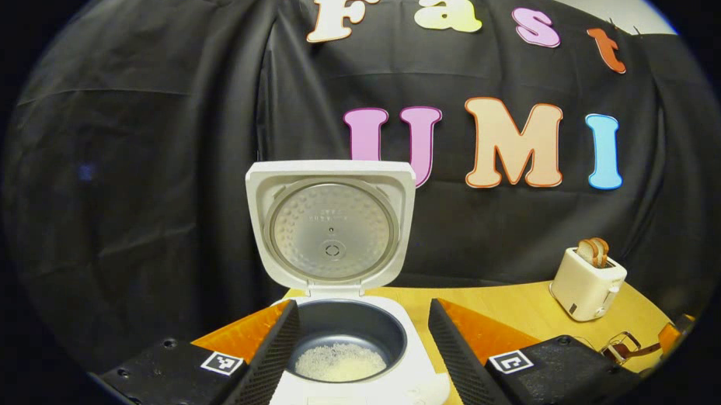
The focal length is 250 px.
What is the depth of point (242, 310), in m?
0.663
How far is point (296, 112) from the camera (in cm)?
74.3
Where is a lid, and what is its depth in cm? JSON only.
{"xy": [329, 205], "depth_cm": 32.9}
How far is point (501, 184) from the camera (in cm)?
63.7
